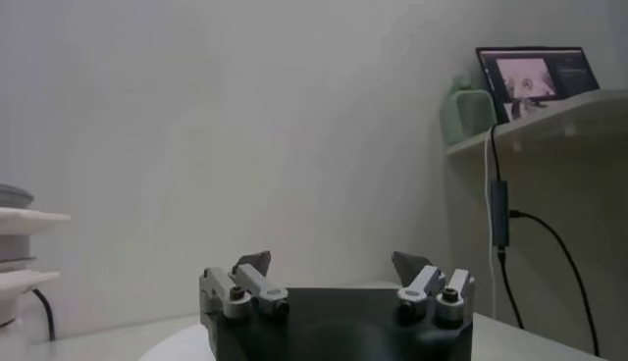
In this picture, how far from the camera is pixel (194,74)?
Its depth is about 70.3 centimetres.

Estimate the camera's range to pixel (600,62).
107.4 centimetres or so.

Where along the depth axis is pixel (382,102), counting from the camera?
About 82.2 centimetres.

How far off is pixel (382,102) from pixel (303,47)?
I'd say 23.8 centimetres.

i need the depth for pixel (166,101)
It's roughly 68.3 centimetres from the lens.

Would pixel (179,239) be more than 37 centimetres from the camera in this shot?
Yep

